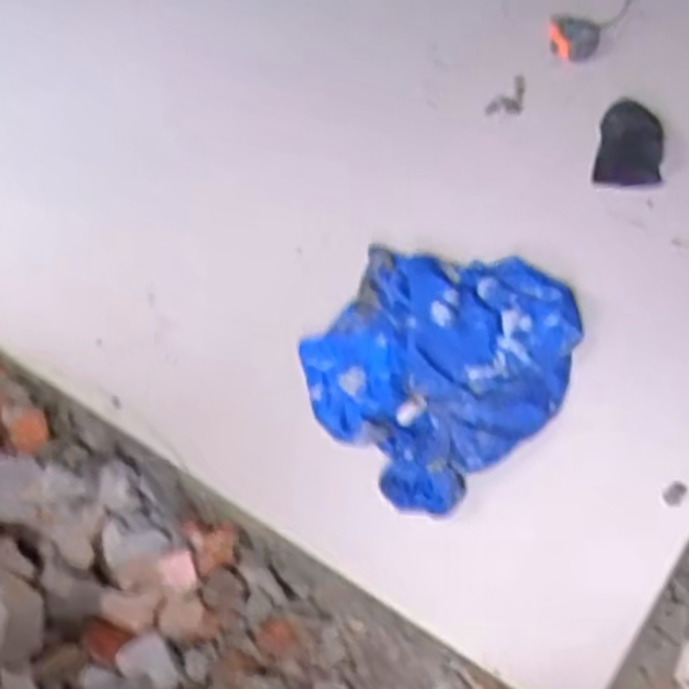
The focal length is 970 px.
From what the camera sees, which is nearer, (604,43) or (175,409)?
(175,409)

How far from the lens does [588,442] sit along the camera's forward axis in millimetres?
1149

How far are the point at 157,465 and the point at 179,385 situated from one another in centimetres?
10.3

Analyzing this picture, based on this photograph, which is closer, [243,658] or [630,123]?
[243,658]

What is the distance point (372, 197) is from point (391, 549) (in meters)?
0.787

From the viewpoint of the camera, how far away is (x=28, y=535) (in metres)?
1.205

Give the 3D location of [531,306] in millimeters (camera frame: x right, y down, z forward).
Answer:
(226, -46, 1162)

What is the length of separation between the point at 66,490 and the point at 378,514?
39.0 cm

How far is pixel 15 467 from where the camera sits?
1242 millimetres

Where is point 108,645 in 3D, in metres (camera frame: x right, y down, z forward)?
(-0.265, 0.342, 1.128)

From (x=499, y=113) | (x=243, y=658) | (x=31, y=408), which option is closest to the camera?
(x=243, y=658)

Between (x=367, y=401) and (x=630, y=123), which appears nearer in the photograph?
(x=367, y=401)

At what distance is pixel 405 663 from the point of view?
1.084 meters

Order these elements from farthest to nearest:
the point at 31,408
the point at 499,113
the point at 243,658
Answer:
the point at 499,113, the point at 31,408, the point at 243,658

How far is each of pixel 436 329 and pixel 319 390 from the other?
16.0 centimetres

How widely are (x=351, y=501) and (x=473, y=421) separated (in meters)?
0.168

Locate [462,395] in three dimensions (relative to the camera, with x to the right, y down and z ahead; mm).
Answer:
(137, 59, 1117)

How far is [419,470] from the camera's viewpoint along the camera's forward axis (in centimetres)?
111.2

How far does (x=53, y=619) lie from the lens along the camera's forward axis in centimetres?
113.3

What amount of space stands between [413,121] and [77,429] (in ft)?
2.152

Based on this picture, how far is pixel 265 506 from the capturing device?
113.4 centimetres

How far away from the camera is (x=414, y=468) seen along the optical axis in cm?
111.2

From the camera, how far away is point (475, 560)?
3.670 feet
